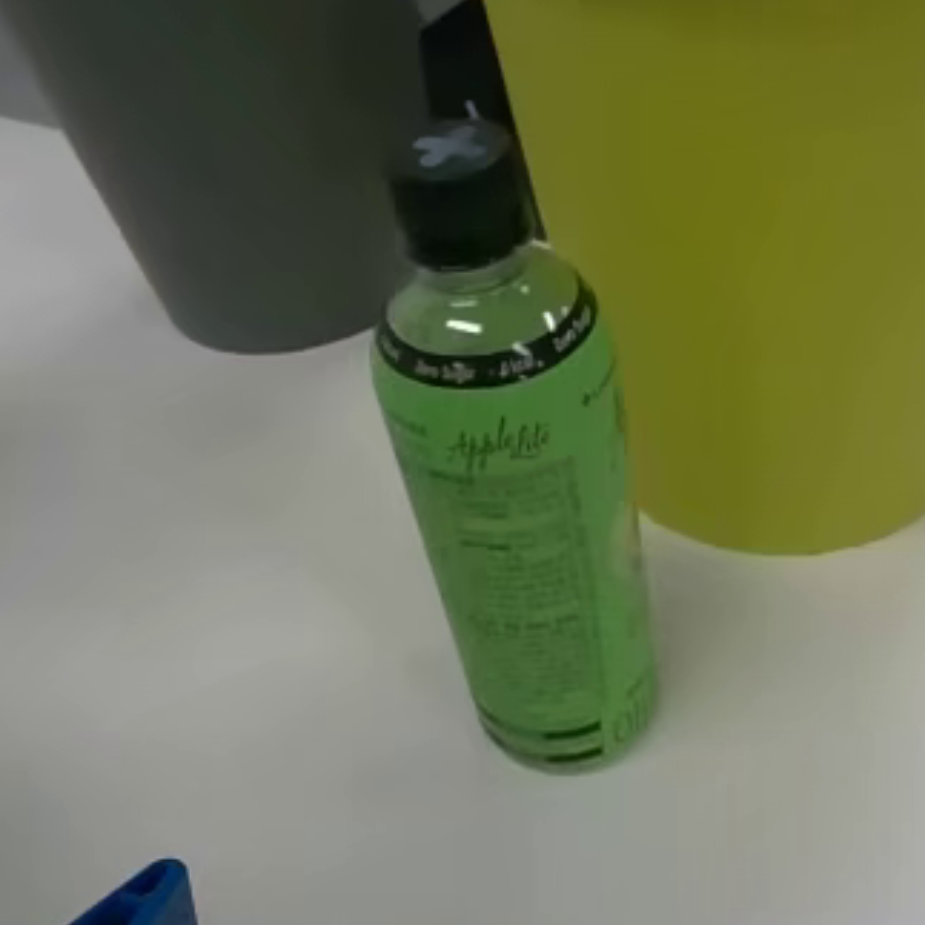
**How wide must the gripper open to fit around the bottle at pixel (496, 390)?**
5.8 centimetres

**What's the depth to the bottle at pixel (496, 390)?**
26.5 centimetres

